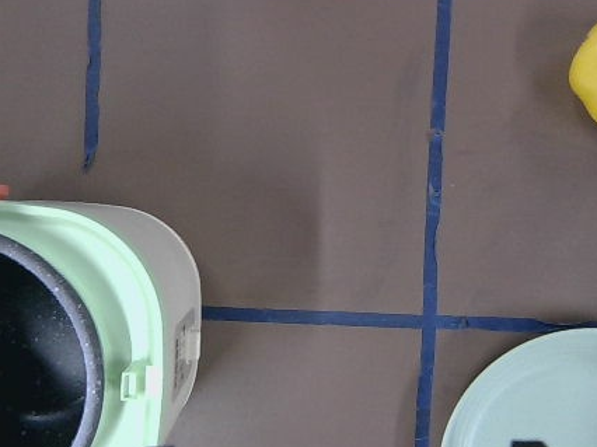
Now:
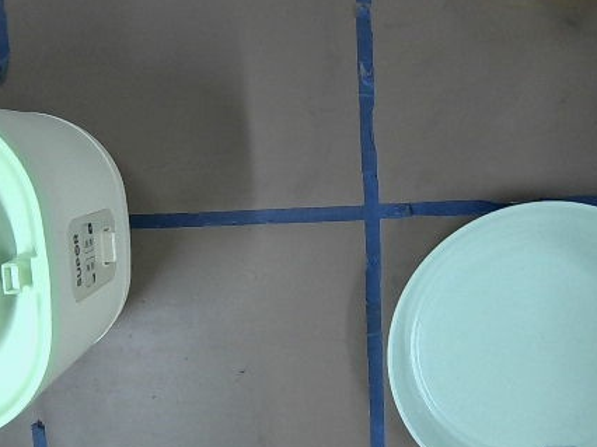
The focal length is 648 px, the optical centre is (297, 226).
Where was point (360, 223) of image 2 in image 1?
[417, 331]
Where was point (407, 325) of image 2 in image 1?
[457, 434]
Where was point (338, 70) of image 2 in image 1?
[408, 188]
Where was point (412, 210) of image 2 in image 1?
[468, 323]
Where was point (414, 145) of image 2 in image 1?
[473, 262]
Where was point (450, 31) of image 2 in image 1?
[514, 162]
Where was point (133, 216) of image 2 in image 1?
[203, 309]
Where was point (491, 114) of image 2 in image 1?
[546, 240]
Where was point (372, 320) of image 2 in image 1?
[421, 424]
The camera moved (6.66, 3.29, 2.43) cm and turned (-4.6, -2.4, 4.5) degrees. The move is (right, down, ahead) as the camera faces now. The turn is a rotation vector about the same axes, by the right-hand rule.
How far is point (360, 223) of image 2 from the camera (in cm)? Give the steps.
In image 1: (417, 331)
Lens distortion: small
Corrected for the turn = (417, 331) rotated by (4.6, 2.4, -4.5) degrees = (450, 268)
Parallax in x = 450 - 360 = 90 px
Pixels from centre = 450 - 297 = 153 px
Depth = (focal length · move right - pixels from centre · move ahead) / parallax = (648 · 6.66 - 153 · 2.43) / 90 = (4315.68 - 371.79) / 90 = 3943.89 / 90 = 43.8 cm
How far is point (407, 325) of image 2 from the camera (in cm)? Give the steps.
In image 1: (457, 434)
Lens distortion: small
Corrected for the turn = (457, 434) rotated by (4.6, 2.4, -4.5) degrees = (496, 366)
Parallax in x = 496 - 407 = 89 px
Pixels from centre = 496 - 297 = 199 px
Depth = (focal length · move right - pixels from centre · move ahead) / parallax = (648 · 6.66 - 199 · 2.43) / 89 = (4315.68 - 483.57) / 89 = 3832.11 / 89 = 43.1 cm
